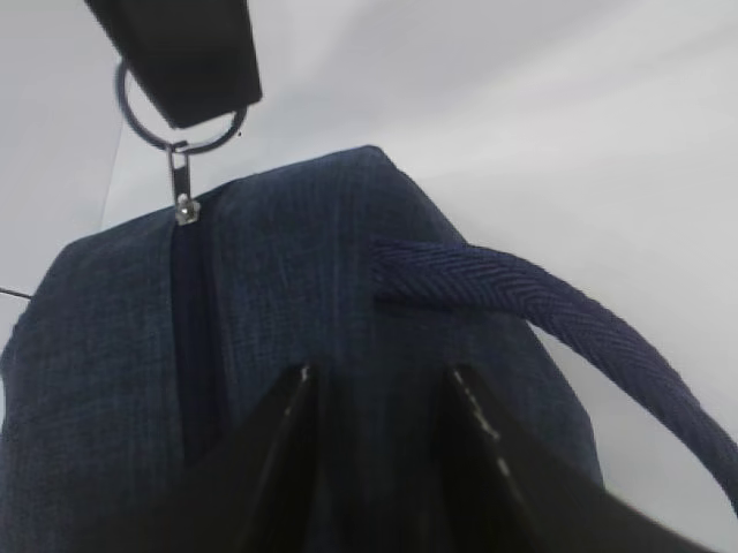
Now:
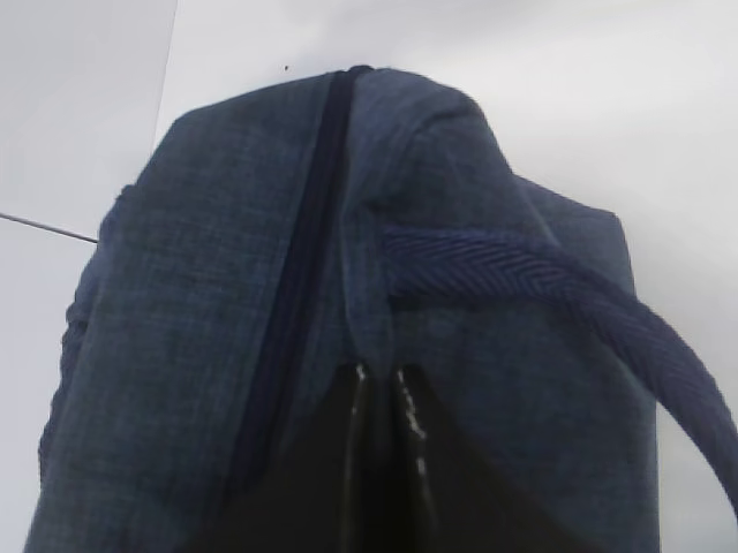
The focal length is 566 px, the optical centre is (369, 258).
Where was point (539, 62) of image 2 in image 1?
[462, 144]
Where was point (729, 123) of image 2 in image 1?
[626, 213]
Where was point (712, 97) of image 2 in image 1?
[611, 187]
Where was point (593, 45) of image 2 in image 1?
[510, 132]
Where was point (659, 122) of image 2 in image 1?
[566, 208]
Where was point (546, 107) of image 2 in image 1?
[468, 187]
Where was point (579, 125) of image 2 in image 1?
[497, 205]
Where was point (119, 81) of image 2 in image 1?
[66, 136]
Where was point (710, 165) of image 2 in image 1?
[610, 251]
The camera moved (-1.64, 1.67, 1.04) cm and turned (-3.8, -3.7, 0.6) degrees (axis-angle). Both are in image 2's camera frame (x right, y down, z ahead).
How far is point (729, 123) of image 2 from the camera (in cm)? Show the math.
Same point in image 1: (626, 213)
Lens distortion: small
With the camera's turn undone = (626, 213) rotated by (3.8, 3.7, -0.6) degrees = (673, 170)
Disparity in x = 673 - 729 = -56 px
Pixels from centre = 673 - 369 = 304 px
Depth = (focal length * move right - pixels from centre * move ahead) / disparity = (566 * (-1.64) - 304 * 1.04) / (-56) = (-928.24 - 316.16) / (-56) = -1244.4 / (-56) = 22.2 cm
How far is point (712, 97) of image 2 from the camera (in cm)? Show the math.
Same point in image 1: (611, 187)
Lens distortion: small
With the camera's turn undone = (611, 187) rotated by (3.8, 3.7, -0.6) degrees = (658, 143)
Disparity in x = 658 - 712 = -54 px
Pixels from centre = 658 - 369 = 289 px
Depth = (focal length * move right - pixels from centre * move ahead) / disparity = (566 * (-1.64) - 289 * 1.04) / (-54) = (-928.24 - 300.56) / (-54) = -1228.8 / (-54) = 22.8 cm
